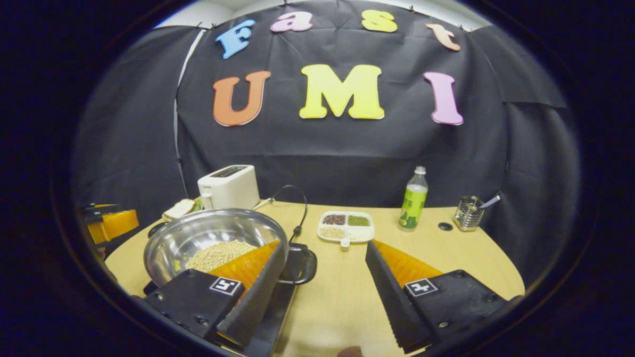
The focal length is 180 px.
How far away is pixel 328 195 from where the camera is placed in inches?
29.79

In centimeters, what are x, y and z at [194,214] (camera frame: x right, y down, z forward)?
(-25.4, 8.2, 27.8)

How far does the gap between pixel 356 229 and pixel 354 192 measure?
293 millimetres

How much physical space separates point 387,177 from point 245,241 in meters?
0.615

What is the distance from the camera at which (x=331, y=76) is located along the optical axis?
0.617 meters

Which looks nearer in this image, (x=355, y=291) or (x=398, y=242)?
(x=355, y=291)

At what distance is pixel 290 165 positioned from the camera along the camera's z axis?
737 mm

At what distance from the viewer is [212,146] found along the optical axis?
74.4 cm

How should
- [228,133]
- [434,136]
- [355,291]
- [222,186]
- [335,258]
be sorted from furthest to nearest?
[228,133] > [434,136] > [222,186] > [335,258] > [355,291]

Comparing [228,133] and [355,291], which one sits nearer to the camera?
[355,291]

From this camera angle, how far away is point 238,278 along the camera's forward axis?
81mm

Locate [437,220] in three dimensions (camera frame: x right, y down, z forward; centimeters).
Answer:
(42.3, 17.0, 48.2)

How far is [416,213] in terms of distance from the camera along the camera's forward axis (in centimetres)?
41.6

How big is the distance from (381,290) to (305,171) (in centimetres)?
66.8

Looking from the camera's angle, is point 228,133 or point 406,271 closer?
point 406,271

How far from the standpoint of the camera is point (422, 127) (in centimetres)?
61.2

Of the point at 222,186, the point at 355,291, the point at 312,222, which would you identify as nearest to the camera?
the point at 355,291

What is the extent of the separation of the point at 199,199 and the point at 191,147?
396mm

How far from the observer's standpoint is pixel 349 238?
421 mm

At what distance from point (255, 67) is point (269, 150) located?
0.469m

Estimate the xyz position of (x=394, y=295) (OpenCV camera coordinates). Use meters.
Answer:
(0.041, 0.073, 0.065)

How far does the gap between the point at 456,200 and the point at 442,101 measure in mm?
567

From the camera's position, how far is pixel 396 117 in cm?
62.6
